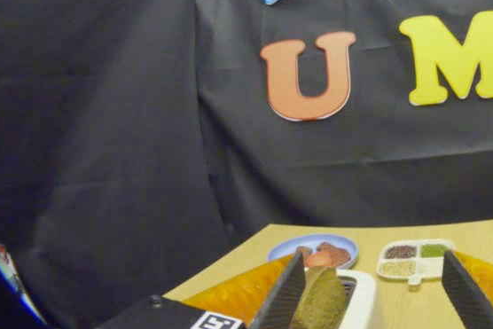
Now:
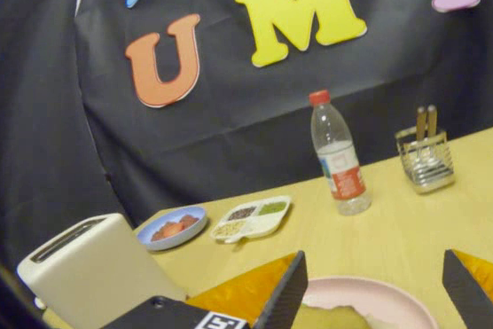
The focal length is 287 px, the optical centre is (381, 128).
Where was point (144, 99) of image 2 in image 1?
[277, 108]
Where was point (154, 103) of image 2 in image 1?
[289, 115]
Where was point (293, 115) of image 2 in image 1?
[443, 160]
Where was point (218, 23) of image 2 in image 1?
[376, 49]
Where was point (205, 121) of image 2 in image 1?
[347, 146]
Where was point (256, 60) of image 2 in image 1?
[414, 98]
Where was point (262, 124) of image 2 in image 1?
[409, 162]
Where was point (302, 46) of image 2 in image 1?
[462, 94]
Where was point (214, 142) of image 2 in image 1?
[352, 169]
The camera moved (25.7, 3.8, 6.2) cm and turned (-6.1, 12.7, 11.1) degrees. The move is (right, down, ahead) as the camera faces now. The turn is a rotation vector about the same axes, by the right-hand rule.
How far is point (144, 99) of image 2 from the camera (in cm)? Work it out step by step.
Match in image 1: (277, 108)
Lens distortion: too large to triangulate
Depth by eye ≈ 70.2 cm
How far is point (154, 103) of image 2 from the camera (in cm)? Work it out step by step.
Match in image 1: (289, 115)
Lens distortion: too large to triangulate
Depth by eye ≈ 71.5 cm
